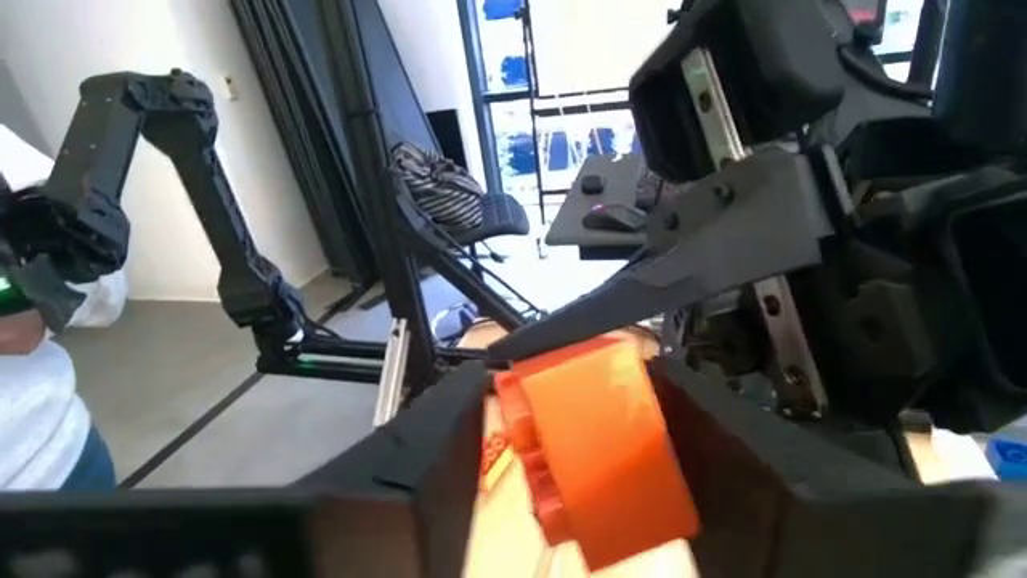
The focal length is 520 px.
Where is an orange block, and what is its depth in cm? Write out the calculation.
Location: (583, 418)
Endpoints: (527, 477), (665, 428)
Span in pixels = √((665 − 527)² + (477 − 428)²) = 146 px
Real span ≈ 2.5 cm
Distance from the camera = focal length × real span ÷ span in pixels = 520 × 2.5 ÷ 146 = 8.9 cm
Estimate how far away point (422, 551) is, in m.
0.063
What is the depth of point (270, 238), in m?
3.066
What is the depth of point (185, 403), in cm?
235.1
